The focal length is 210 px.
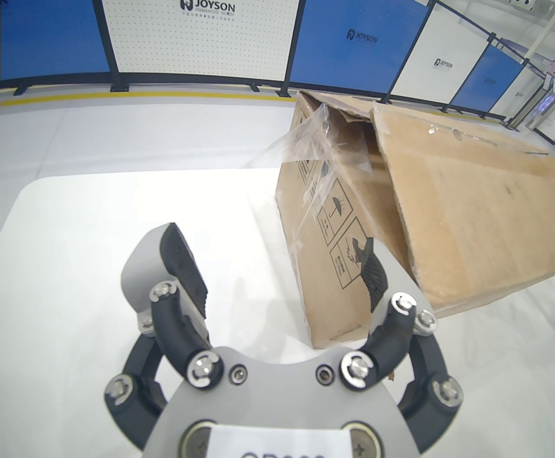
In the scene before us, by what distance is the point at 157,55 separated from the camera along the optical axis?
5.101ft

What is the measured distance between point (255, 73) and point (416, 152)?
2341 millimetres

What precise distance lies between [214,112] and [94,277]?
1.784 meters

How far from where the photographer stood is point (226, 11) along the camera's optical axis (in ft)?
4.939

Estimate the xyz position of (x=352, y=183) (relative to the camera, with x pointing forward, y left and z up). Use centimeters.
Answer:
(15.9, -5.4, 3.5)

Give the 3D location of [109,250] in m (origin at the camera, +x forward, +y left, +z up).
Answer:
(0.237, 0.206, -0.026)

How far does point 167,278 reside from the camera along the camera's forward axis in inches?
3.19

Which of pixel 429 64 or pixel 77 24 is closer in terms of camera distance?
pixel 77 24

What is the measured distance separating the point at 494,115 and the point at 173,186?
5.873 metres

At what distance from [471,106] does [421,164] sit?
4.876 m

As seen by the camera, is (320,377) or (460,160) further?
(460,160)

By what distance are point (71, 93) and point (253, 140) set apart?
142.1 cm

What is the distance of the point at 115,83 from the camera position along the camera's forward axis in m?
1.562

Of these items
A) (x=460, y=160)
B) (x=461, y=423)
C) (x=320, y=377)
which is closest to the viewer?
(x=320, y=377)

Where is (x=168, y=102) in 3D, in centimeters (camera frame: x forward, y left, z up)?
(159.9, 91.6, 101.5)

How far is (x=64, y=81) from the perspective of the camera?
141.2 centimetres

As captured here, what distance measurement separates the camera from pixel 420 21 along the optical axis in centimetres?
197.8

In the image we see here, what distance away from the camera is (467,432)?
19.5 cm

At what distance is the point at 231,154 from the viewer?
137.1cm

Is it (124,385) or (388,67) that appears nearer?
(124,385)

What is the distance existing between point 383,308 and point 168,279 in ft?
0.280

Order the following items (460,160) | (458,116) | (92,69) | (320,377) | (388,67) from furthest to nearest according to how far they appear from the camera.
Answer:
(458,116)
(388,67)
(92,69)
(460,160)
(320,377)

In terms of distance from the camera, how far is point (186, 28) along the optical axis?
4.909 feet
